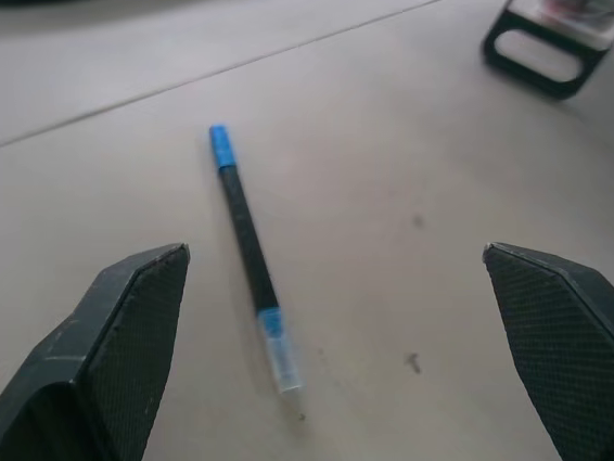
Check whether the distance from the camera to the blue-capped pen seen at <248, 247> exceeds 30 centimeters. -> no
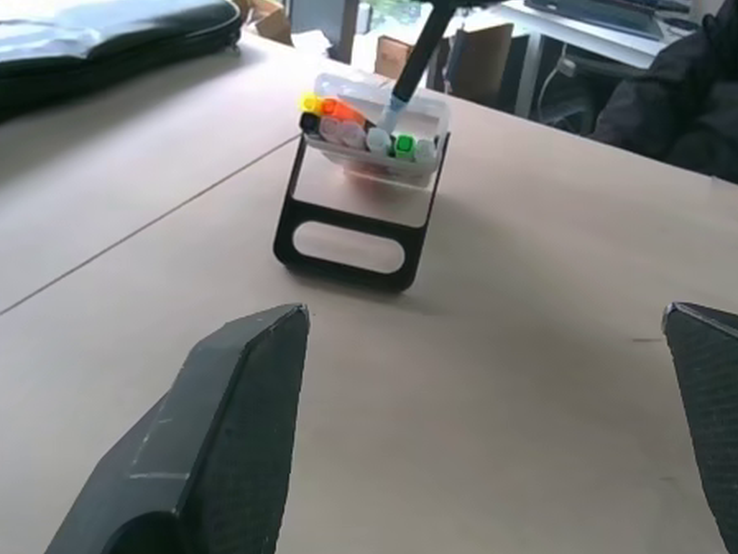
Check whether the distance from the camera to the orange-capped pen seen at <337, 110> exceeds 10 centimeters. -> yes
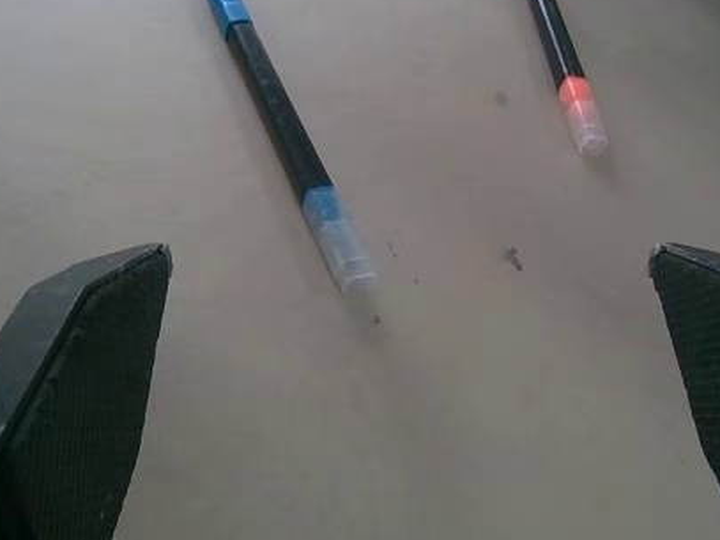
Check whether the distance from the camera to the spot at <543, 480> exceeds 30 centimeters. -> no
